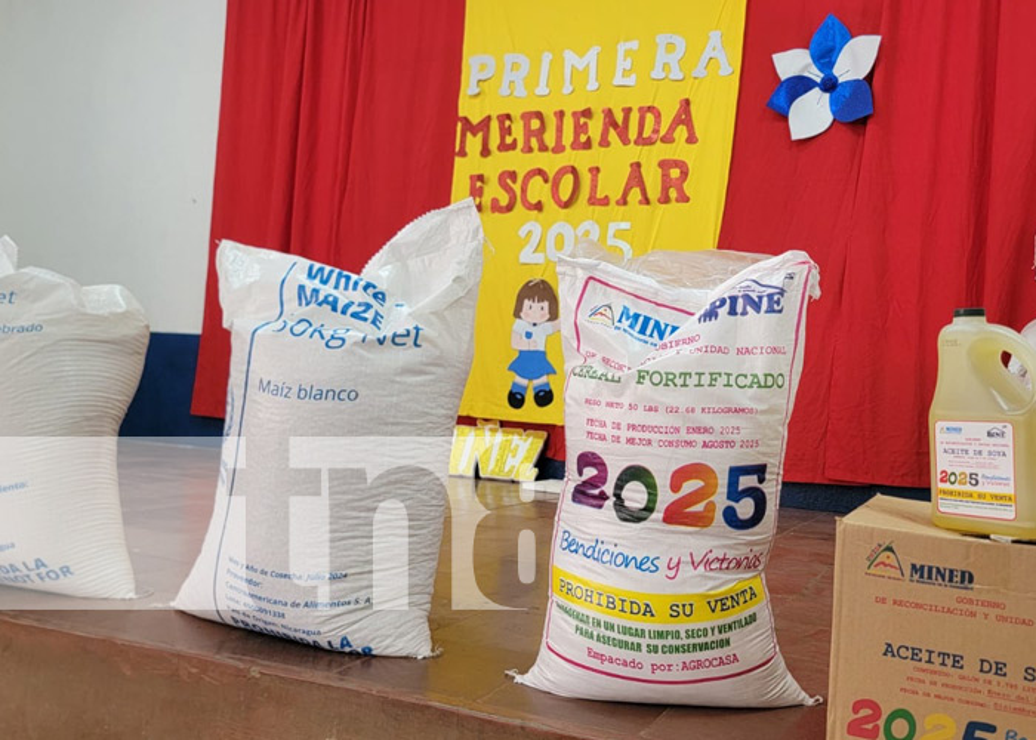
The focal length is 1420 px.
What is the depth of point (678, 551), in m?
1.818
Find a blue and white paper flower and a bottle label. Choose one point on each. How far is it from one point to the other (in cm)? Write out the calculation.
Blue and white paper flower: at (825, 80), depth ≈ 391.8 cm
Bottle label: at (976, 469), depth ≈ 165.7 cm
Difference across the image ≈ 96.4 cm
Depth difference = 391.8 - 165.7 = 226.1 cm
Total distance = sqrt(difference across the image^2 + depth difference^2) = sqrt(96.4^2 + 226.1^2) = 245.8 cm
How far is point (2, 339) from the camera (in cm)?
220.2
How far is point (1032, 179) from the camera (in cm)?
360.1
